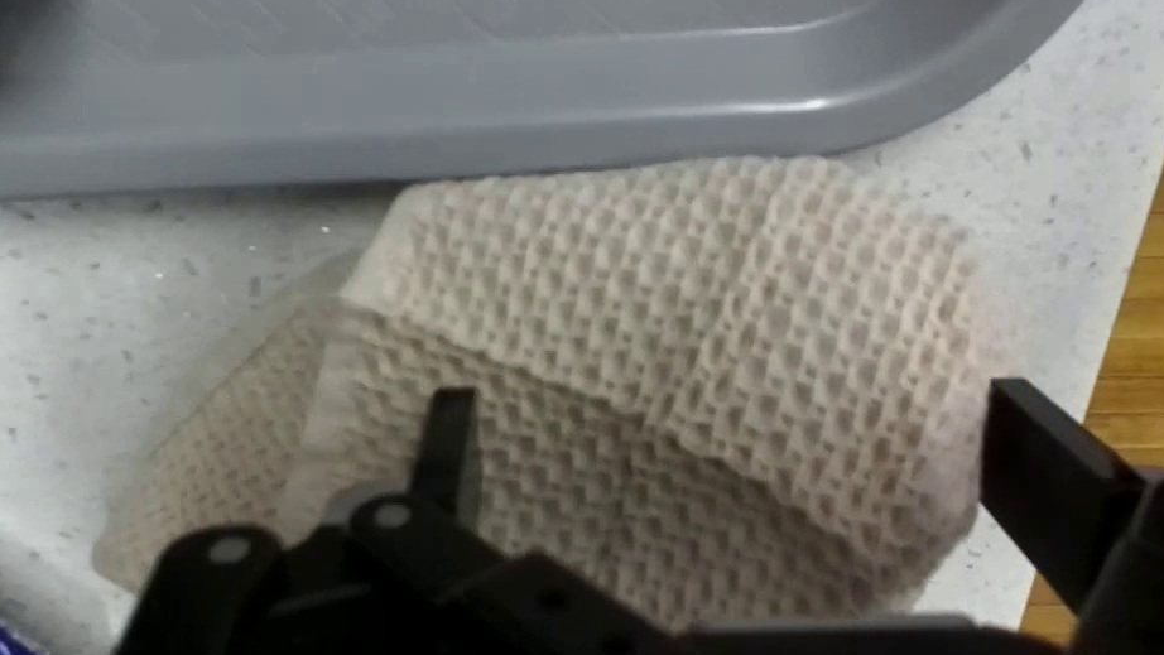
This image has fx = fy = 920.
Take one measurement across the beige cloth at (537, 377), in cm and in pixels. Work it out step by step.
True span ≈ 14.6 cm
Edges: (230, 355), (984, 411)
Span in pixels = √((984 - 230)² + (411 - 355)²) = 756 px
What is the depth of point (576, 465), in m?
0.15
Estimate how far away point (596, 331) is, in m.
0.15
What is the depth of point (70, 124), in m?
0.17
